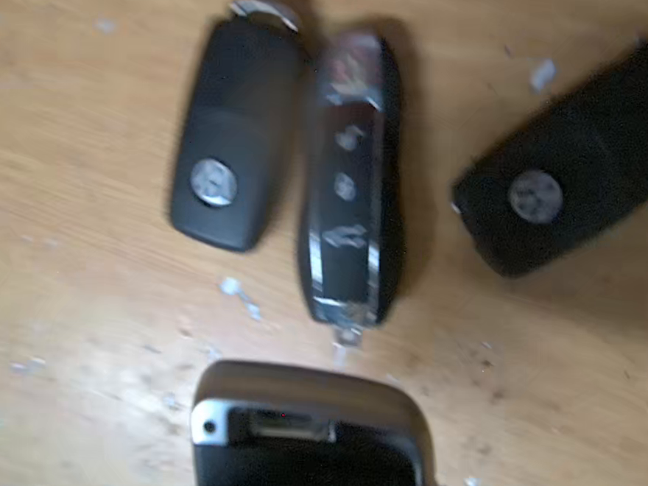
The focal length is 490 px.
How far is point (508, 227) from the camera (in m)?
0.131
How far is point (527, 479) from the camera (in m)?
0.153
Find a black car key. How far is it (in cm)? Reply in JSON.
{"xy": [230, 160], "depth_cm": 14.5}
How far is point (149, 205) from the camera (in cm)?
17.1
